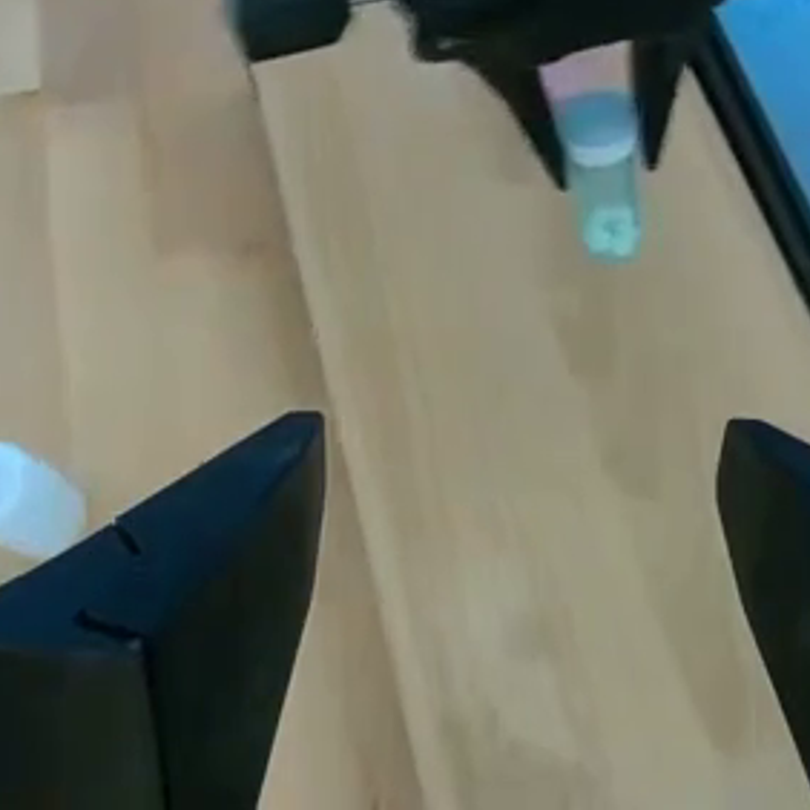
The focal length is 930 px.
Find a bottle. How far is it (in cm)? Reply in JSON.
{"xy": [607, 193], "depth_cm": 30.8}
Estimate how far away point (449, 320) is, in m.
0.378
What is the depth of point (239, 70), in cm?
48.8
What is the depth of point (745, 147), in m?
0.456
